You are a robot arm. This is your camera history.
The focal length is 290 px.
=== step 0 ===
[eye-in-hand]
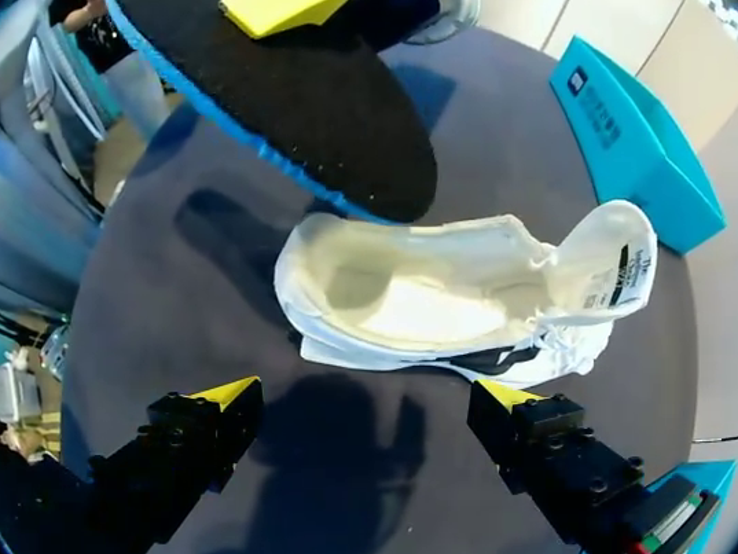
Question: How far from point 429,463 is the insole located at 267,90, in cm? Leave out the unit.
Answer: 25.3

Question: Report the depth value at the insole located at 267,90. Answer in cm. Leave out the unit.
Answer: 6.2

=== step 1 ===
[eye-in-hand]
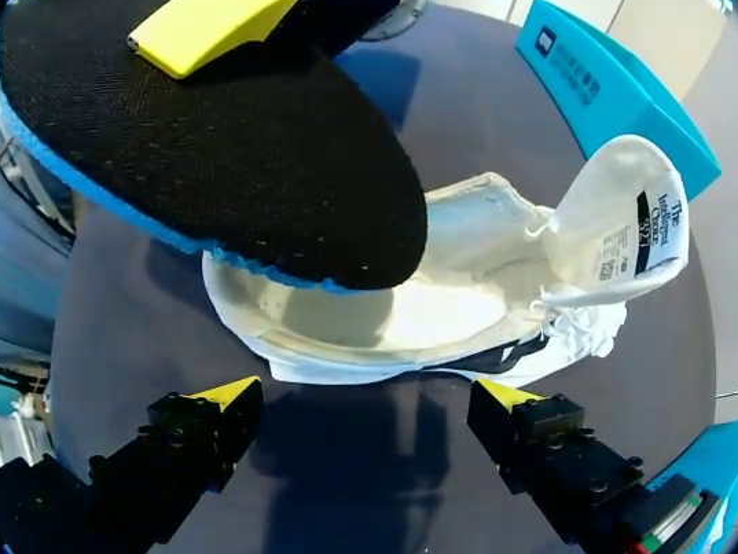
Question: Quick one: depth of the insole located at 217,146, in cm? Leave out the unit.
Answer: 4.7

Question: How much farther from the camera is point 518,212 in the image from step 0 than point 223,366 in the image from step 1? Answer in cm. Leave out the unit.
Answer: 10.3

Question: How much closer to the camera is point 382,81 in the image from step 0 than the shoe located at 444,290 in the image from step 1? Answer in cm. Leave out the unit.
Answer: 9.3

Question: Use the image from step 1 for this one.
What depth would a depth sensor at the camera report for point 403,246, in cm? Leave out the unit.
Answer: 8.3

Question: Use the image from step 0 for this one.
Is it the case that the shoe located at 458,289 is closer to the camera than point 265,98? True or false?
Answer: false

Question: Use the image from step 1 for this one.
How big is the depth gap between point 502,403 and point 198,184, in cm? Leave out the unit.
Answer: 4.0

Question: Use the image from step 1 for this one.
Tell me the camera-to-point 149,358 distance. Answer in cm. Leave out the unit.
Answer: 17.9

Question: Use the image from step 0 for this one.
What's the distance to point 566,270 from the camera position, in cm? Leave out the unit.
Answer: 14.7

